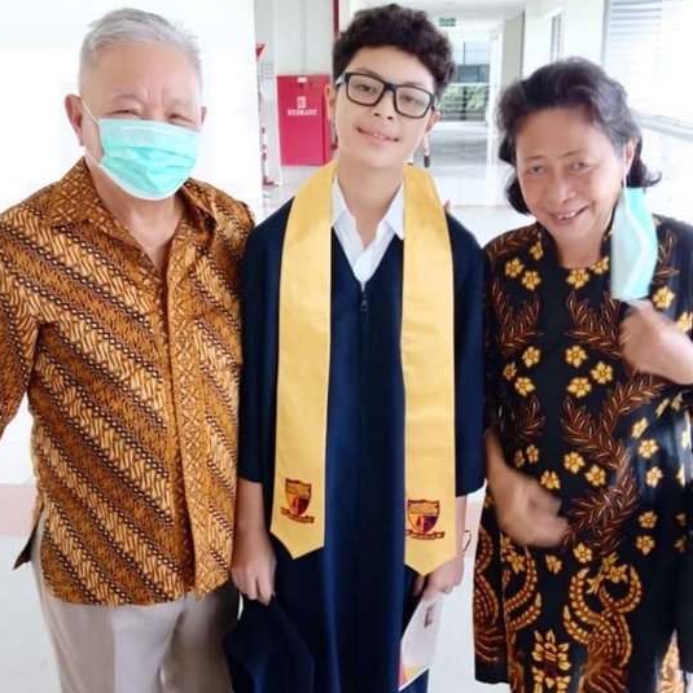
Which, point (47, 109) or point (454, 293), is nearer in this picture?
point (454, 293)

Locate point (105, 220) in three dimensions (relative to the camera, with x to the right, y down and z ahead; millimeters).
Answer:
(-382, -199, 1222)

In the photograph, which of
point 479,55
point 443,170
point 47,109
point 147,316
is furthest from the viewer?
point 479,55

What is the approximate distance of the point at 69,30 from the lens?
4.61 metres

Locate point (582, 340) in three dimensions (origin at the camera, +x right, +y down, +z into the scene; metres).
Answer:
(0.41, -0.01, 1.36)

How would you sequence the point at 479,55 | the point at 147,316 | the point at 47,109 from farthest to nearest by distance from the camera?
1. the point at 479,55
2. the point at 47,109
3. the point at 147,316

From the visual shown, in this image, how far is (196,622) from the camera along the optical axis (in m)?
1.47

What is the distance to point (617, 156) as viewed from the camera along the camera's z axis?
133cm

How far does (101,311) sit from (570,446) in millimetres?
839

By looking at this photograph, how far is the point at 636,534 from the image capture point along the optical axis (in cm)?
140

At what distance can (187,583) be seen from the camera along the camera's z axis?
135 centimetres

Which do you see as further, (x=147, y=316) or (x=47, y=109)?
(x=47, y=109)

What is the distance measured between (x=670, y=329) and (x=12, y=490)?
9.36 feet

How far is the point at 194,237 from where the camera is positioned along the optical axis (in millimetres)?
1322

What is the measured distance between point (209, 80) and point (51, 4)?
3.49m

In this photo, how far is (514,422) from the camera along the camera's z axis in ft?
4.79

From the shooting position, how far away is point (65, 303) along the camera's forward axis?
1190mm

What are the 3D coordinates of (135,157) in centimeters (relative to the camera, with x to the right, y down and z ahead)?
(-33, -30, 122)

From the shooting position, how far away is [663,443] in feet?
4.50

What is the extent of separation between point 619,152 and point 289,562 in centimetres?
95

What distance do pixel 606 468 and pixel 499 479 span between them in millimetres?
199

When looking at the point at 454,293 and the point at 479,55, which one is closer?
the point at 454,293

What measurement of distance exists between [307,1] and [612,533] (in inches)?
509
